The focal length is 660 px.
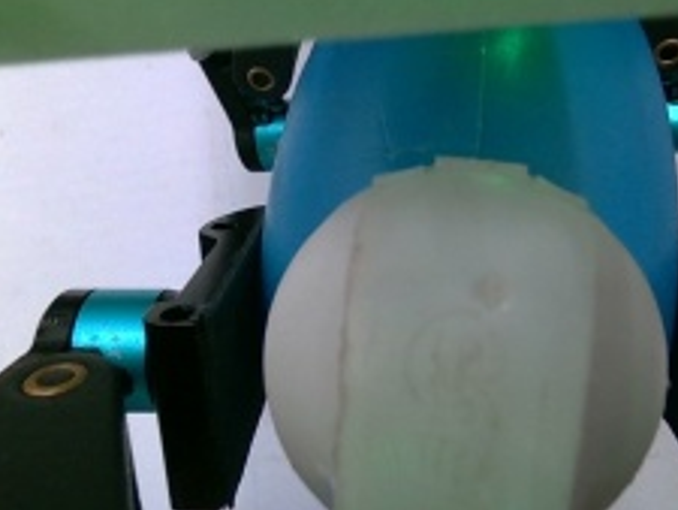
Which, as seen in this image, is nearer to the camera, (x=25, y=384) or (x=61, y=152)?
(x=25, y=384)

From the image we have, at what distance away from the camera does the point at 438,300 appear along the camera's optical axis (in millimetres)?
56

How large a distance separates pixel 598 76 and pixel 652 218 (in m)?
0.019

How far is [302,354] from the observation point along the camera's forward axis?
7.0cm

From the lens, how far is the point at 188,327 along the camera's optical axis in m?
0.077

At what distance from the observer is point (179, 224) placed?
0.410 meters

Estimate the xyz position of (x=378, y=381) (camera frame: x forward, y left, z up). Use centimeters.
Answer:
(5.6, -0.3, -1.1)

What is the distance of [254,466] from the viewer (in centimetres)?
40.8

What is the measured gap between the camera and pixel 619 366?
2.59 inches

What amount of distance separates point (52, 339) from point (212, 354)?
2.1cm

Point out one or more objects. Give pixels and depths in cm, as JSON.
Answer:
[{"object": "white cap", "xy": [465, 372], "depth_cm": 5.5}]

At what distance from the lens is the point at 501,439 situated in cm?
5.5

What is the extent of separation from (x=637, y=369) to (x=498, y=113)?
0.032 m

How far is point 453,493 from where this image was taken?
6.3cm

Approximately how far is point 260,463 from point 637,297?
37.1cm

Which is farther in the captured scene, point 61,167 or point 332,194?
point 61,167

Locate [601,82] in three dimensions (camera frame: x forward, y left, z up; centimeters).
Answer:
(7.6, -3.2, 2.1)

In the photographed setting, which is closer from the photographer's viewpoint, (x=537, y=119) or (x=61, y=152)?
(x=537, y=119)
